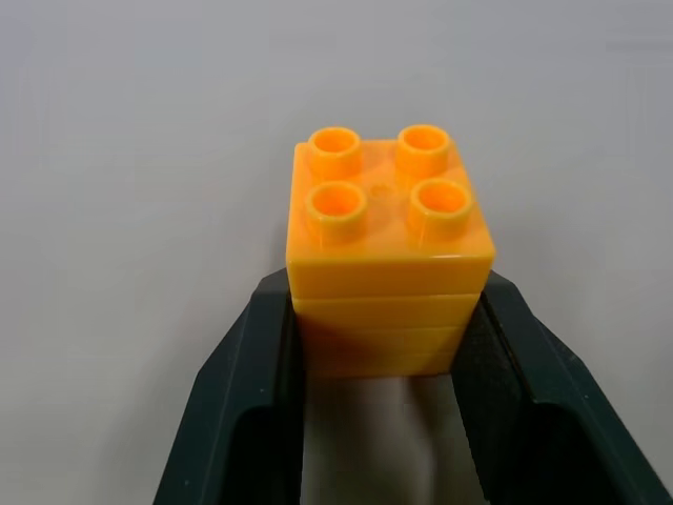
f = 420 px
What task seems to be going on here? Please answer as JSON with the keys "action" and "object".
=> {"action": "gripping", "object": "toy brick"}
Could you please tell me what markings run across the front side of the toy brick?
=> Horizontal seam-like lines
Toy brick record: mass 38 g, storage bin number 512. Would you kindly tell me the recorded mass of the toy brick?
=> 38 g
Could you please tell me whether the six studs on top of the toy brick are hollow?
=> They look hollow, but there are four, not six
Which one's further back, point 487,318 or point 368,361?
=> point 368,361
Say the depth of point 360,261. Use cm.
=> roughly 6.3 centimeters
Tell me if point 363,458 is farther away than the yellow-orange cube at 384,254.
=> yes
